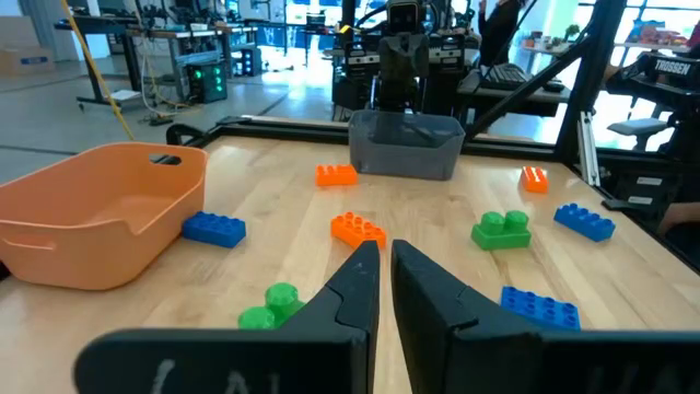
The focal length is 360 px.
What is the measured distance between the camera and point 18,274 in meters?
0.318

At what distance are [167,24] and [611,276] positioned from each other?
4.744 meters

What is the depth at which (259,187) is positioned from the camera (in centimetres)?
54.6

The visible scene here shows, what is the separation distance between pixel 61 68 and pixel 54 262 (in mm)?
6475

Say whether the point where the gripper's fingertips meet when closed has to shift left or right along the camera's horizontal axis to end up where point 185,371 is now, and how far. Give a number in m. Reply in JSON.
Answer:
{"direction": "left", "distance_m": 0.028}

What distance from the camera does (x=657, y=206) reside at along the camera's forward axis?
28.64 inches

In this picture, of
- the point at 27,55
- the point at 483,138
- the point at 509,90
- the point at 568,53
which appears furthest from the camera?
the point at 27,55

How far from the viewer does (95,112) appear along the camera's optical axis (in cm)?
391.5

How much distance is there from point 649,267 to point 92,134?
4.045 m

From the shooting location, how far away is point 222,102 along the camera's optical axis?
4064mm

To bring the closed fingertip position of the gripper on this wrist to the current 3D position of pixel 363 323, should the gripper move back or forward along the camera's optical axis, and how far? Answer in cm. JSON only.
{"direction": "back", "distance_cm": 4.8}

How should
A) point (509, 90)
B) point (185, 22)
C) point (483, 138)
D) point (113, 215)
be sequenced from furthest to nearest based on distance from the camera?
1. point (185, 22)
2. point (509, 90)
3. point (483, 138)
4. point (113, 215)

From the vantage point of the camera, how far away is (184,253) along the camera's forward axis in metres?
0.388

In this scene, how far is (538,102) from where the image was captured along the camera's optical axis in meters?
1.058

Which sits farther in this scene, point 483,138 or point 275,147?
point 483,138

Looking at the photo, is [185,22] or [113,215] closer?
[113,215]

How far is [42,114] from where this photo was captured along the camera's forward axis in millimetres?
3705

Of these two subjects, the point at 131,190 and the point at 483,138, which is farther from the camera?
the point at 483,138

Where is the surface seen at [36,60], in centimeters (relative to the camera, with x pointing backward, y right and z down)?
(-461.3, -416.1, -184.1)

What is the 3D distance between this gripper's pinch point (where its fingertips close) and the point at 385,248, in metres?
0.310

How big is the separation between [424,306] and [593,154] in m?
0.719

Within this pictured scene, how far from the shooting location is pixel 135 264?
0.333 metres

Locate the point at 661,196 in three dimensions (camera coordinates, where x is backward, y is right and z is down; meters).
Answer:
(-0.718, 0.632, -0.009)

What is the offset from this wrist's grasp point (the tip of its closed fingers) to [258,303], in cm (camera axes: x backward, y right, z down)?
(-21.6, -9.7, 7.5)

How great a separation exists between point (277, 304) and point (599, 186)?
0.606 meters

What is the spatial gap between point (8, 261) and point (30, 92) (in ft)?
18.389

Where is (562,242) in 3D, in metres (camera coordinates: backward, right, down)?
(-0.448, 0.267, 0.053)
